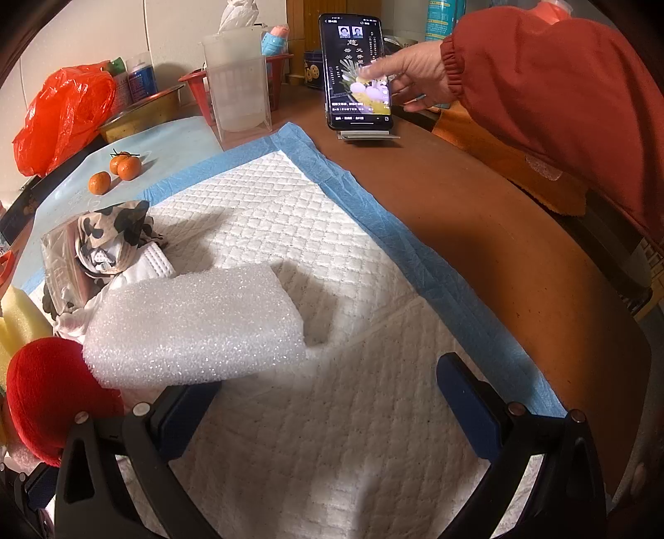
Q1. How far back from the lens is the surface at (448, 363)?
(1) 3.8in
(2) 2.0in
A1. 1

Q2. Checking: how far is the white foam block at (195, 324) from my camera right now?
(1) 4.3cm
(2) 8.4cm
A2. 2

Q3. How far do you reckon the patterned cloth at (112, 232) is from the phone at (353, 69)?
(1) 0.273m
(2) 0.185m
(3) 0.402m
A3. 1

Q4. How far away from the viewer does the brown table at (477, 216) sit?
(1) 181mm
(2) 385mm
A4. 1

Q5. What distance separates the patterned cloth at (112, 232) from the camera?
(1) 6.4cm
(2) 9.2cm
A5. 2

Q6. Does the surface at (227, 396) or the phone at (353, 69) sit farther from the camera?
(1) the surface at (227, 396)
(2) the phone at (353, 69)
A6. 2

